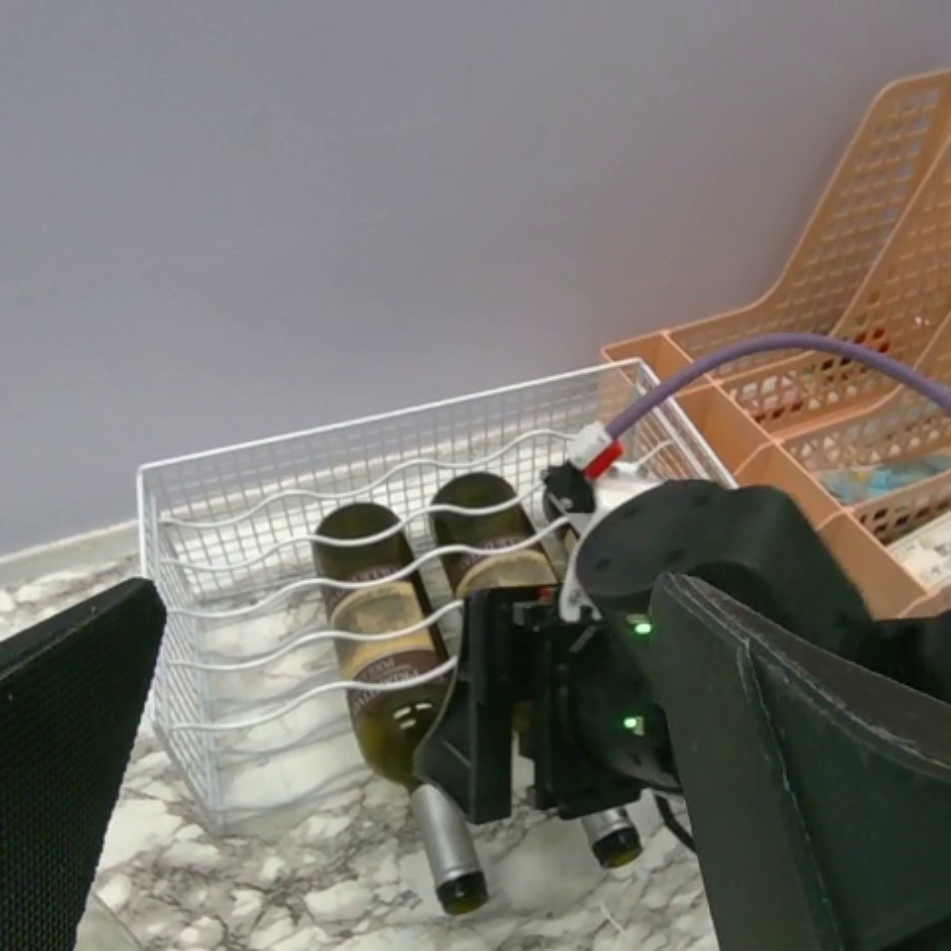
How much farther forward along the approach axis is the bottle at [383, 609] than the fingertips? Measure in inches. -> About 8.8 inches
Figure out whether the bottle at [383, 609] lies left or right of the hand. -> Left
